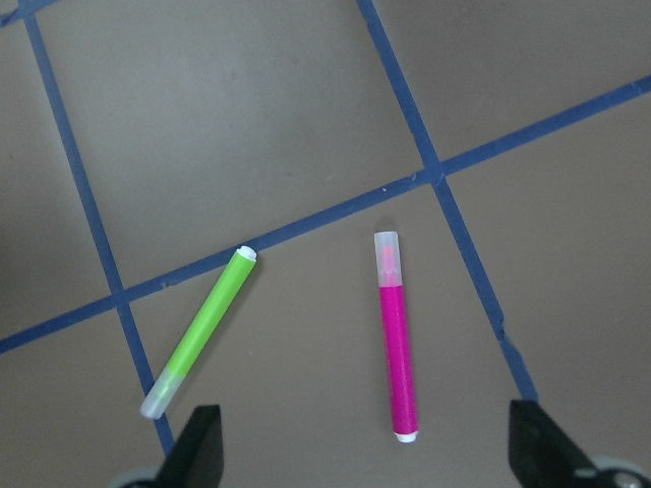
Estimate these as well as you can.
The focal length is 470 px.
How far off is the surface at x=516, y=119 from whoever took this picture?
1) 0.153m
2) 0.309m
2
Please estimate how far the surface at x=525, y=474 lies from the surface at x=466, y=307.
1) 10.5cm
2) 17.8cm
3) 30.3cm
2
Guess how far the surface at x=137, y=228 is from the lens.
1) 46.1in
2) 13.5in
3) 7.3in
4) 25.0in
2
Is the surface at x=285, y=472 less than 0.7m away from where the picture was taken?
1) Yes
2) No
1
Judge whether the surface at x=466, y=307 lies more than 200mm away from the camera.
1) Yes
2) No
1
